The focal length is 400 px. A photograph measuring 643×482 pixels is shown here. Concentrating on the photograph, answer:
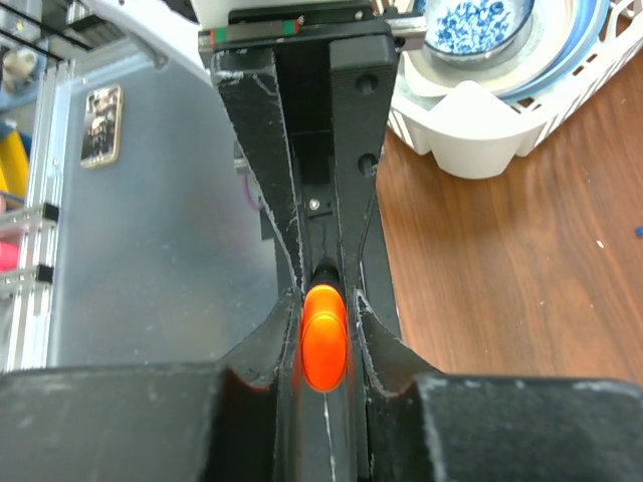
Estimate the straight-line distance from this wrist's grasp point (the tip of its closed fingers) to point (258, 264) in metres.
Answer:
0.395

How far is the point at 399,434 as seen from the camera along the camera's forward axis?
47mm

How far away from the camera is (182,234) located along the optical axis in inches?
23.01

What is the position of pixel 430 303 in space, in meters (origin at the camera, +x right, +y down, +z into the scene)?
(0.117, 0.066, 0.458)

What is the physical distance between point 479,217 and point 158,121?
53.5 cm

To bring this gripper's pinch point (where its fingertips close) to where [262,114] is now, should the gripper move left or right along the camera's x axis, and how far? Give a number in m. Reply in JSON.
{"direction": "left", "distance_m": 0.022}

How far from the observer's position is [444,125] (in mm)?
332

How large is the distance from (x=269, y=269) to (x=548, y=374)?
1.648 ft

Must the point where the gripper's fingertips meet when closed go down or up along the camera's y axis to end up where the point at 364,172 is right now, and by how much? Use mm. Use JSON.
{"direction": "up", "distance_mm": 48}

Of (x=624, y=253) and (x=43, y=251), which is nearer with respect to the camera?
(x=624, y=253)

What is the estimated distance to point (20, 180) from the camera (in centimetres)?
170.3

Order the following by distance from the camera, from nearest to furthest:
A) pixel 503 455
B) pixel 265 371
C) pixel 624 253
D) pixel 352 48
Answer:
pixel 503 455, pixel 265 371, pixel 352 48, pixel 624 253

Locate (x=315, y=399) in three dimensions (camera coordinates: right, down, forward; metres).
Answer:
(-0.016, 0.179, 0.464)

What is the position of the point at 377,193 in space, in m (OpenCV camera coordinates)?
(0.062, -0.070, 0.515)

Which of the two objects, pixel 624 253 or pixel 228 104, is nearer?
pixel 228 104

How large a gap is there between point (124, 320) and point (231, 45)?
0.551m

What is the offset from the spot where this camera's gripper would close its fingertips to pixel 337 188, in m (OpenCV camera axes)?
(0.004, -0.042, 0.011)

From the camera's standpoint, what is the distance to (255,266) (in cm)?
53.3

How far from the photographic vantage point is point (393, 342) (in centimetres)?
9.1

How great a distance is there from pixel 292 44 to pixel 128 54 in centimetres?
76.1

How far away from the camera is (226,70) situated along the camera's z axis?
5.03 inches

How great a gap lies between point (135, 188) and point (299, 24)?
0.589m

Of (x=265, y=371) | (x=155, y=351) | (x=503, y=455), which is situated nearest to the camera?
(x=503, y=455)

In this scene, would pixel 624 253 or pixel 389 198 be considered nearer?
pixel 624 253

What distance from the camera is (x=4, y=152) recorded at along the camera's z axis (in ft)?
5.837

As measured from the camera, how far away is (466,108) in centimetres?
40.6

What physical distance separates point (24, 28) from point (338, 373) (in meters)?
3.114
